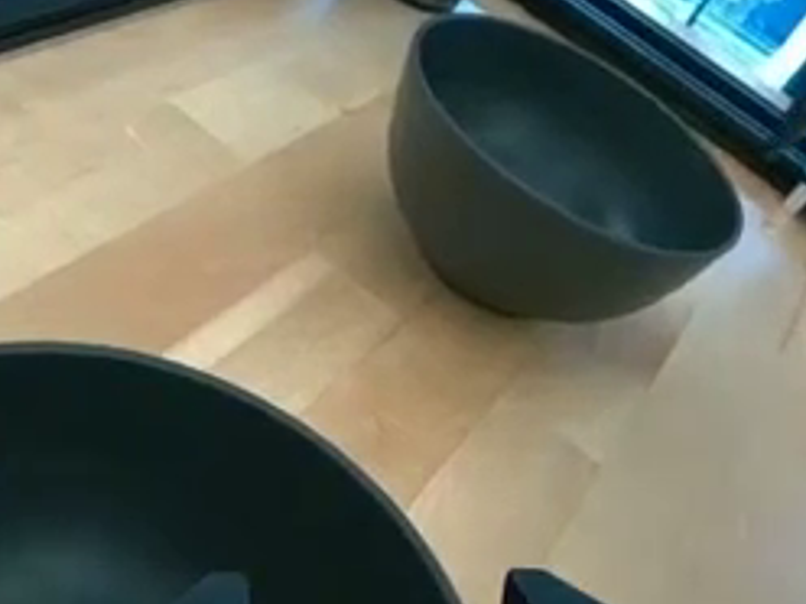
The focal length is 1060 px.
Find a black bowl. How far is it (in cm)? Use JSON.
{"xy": [573, 157], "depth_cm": 49.1}
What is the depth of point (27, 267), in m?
0.36
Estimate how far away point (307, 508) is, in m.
0.25
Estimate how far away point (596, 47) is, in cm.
70.3
